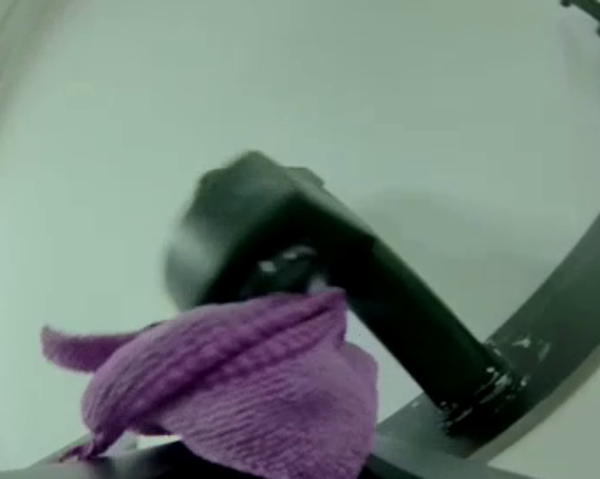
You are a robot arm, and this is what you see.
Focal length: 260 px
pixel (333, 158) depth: 9.2 in.
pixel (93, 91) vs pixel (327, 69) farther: Pixel (93, 91).
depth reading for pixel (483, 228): 7.5 in.
